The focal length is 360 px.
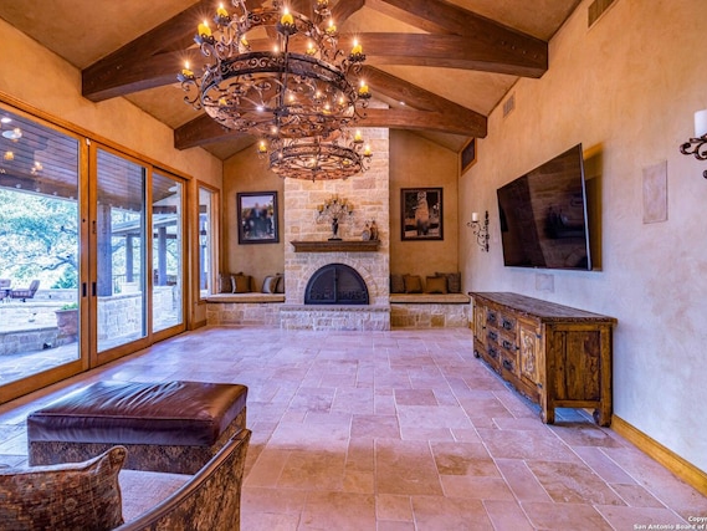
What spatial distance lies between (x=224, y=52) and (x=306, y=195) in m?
3.84

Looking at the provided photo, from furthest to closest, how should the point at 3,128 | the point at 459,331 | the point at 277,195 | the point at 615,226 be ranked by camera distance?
the point at 277,195
the point at 459,331
the point at 3,128
the point at 615,226

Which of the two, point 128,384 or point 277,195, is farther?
point 277,195

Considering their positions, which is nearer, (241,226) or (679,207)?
(679,207)

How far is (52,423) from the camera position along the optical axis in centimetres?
179

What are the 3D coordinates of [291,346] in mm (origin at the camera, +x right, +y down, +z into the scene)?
(-922, 1190, 5208)

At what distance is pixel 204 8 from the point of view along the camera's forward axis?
12.2ft

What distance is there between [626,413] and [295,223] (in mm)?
5459

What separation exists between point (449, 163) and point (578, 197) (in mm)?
5254

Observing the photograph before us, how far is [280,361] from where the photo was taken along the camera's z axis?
14.6 ft

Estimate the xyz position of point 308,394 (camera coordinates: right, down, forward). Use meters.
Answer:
(-0.43, 1.22, 3.35)

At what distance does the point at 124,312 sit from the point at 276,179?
423 centimetres

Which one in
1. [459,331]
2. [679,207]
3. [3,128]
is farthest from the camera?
[459,331]

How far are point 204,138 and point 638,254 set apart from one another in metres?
5.80

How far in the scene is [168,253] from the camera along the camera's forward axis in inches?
234

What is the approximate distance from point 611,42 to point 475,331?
3102mm

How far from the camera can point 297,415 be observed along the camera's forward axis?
290 centimetres

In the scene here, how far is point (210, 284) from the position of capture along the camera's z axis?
7498 millimetres

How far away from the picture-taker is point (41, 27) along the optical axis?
127 inches

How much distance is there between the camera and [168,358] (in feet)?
15.0

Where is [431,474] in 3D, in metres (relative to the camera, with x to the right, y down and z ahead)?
(0.46, 1.25, 2.14)

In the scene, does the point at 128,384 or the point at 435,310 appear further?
the point at 435,310

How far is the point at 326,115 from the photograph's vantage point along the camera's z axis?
9.44 ft
